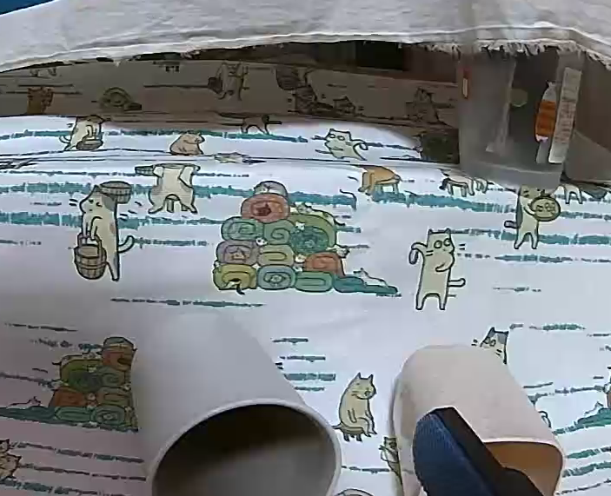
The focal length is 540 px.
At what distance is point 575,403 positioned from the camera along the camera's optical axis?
13.45 inches

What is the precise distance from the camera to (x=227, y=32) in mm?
297

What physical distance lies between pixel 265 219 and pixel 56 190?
11.6cm

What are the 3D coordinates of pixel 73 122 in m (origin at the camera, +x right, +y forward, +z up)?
(-0.166, 0.354, 0.094)

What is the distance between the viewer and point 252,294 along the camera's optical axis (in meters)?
0.30

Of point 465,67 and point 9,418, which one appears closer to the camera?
point 9,418

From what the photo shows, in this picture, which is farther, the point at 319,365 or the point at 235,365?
the point at 319,365

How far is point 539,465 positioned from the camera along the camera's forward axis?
210mm

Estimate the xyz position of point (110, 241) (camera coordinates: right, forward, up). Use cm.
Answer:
(-10.6, 27.8, 0.4)

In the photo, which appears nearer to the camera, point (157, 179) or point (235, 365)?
point (235, 365)

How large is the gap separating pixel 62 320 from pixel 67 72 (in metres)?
0.22

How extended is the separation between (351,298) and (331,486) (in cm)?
12.0

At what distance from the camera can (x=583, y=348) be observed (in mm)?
348

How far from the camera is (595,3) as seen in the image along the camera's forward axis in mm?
227

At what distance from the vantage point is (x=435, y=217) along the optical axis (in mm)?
309

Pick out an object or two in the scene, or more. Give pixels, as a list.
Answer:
- grey cup (238,439)

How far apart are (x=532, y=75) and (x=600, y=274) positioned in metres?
0.15

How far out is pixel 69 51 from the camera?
29.7 cm
